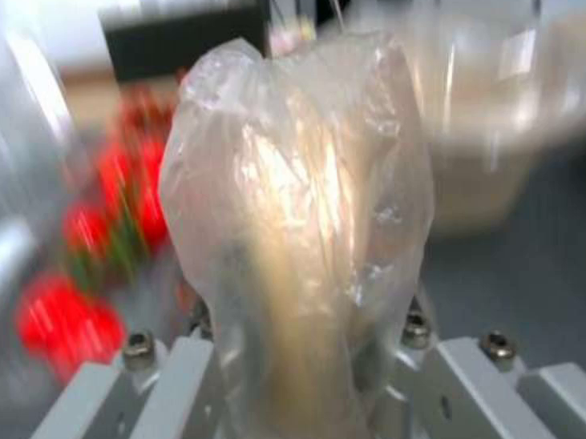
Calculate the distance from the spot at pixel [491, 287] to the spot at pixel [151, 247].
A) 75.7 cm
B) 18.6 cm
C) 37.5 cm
B)
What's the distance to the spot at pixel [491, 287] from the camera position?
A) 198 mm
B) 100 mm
A)
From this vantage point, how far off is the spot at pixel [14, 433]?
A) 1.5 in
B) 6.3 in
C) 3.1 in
B)
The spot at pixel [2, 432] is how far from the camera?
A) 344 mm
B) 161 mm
B)
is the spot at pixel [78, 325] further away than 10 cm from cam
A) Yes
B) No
A)
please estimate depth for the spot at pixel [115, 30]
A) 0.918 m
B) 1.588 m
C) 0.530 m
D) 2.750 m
C)
